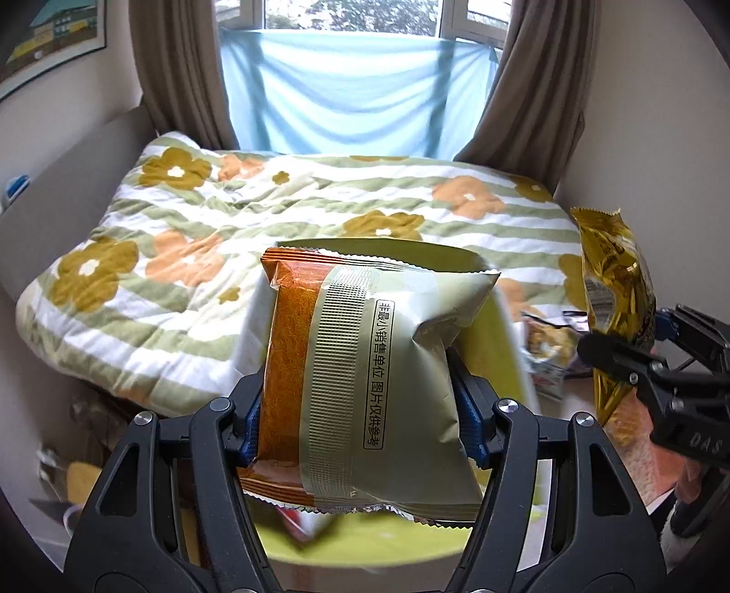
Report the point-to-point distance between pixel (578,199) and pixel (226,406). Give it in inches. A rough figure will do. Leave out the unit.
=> 57
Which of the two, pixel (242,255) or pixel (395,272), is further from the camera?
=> pixel (242,255)
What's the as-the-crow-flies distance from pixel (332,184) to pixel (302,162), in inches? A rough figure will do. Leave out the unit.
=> 7
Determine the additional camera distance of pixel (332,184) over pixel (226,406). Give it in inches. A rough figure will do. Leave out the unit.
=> 35
